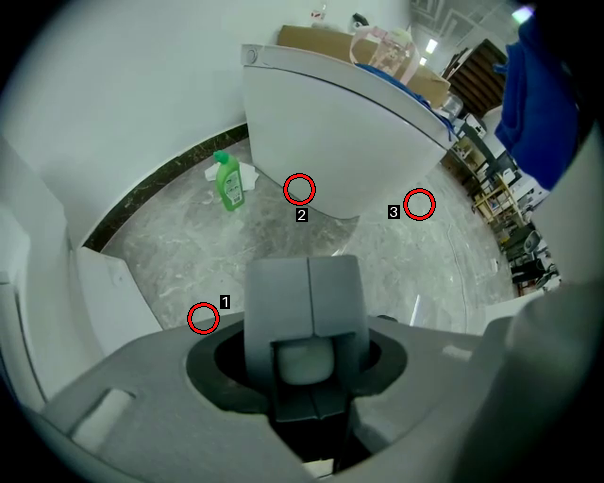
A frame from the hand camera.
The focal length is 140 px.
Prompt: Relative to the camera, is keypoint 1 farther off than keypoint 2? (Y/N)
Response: N

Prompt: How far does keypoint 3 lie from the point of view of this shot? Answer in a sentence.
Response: Keypoint 3 lies at roughly 32.1 inches from the camera.

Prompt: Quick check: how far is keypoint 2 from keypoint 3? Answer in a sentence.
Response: The distance from keypoint 2 to keypoint 3 is 35.4 inches.

